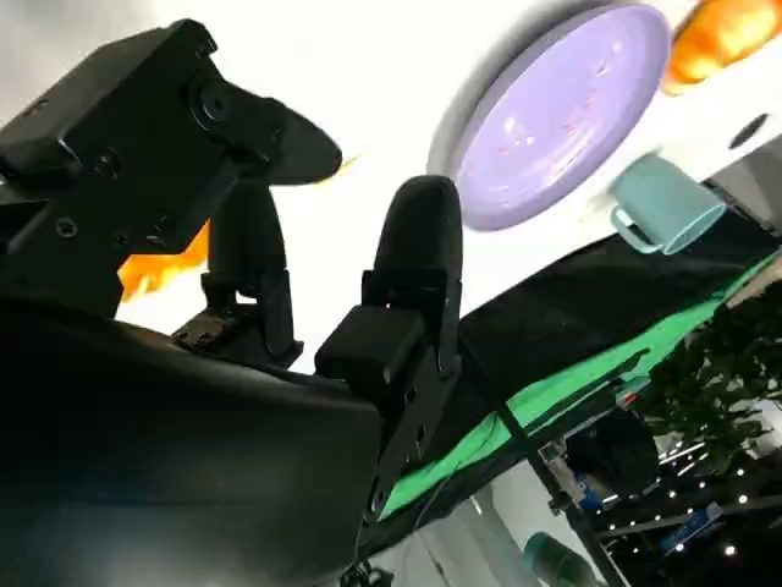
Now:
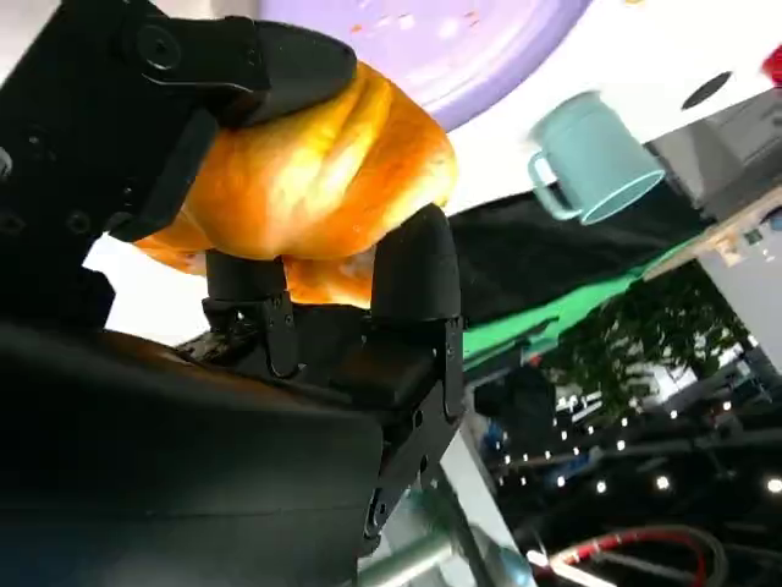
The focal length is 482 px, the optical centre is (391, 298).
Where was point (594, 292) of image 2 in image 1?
[681, 320]
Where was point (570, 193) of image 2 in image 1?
[648, 232]
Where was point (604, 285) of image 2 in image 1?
[690, 312]
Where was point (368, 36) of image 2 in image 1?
[505, 153]
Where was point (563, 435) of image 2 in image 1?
[671, 494]
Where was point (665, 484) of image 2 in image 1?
out of view
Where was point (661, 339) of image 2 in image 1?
[762, 371]
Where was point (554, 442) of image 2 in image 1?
[662, 500]
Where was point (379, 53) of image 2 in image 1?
[512, 159]
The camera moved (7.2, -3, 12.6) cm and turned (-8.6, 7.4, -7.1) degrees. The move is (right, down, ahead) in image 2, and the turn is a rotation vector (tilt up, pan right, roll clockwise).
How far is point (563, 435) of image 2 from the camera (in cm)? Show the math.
In image 1: (671, 494)
Lens distortion: small
Corrected for the turn = (671, 494) rotated by (8.6, -7.4, 7.1) degrees = (563, 431)
Parallax in y = 431 − 435 = -4 px, too small to triangulate
Estimated depth ≈ 486.3 cm
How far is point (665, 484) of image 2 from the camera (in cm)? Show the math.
In image 1: out of view, so can't triangulate
Estimated depth ≈ 455.3 cm
